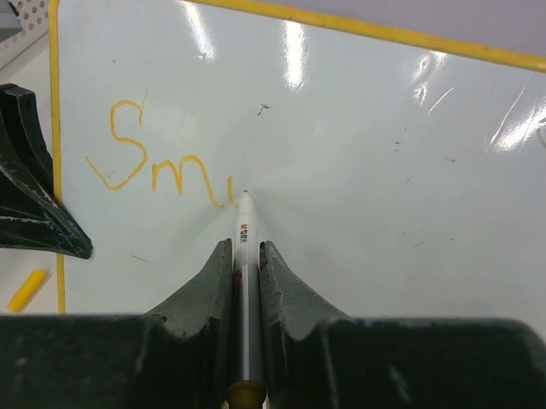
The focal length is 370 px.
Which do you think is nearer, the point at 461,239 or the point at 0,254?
the point at 461,239

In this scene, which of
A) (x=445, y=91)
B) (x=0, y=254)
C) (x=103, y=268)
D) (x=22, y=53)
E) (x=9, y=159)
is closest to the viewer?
(x=445, y=91)

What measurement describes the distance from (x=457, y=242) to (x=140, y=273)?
0.683 ft

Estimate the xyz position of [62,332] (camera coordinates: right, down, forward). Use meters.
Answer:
(-0.019, 0.012, 0.033)

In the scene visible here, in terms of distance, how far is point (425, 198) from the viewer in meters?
0.208

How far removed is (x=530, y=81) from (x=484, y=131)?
2.8 centimetres

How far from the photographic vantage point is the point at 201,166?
22.8 centimetres

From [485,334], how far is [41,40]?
2.090 feet

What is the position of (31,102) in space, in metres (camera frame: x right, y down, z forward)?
(-0.174, -0.074, 0.258)

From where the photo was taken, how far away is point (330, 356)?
0.113 ft

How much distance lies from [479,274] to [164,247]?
195 mm

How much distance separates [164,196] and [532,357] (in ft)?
0.747

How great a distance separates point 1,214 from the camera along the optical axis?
243 millimetres

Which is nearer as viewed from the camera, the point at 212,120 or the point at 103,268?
the point at 212,120

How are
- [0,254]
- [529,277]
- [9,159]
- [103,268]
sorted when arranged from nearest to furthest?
[529,277]
[9,159]
[103,268]
[0,254]

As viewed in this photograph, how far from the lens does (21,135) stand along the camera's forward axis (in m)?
0.250

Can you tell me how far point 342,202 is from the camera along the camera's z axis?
0.714 feet

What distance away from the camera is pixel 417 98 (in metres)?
0.194

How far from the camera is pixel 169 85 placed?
0.706 ft

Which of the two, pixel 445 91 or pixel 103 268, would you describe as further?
pixel 103 268

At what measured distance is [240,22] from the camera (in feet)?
0.646

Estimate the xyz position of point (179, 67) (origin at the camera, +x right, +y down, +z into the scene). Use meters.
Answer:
(-0.054, -0.079, 0.211)

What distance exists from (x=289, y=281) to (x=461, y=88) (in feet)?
0.483
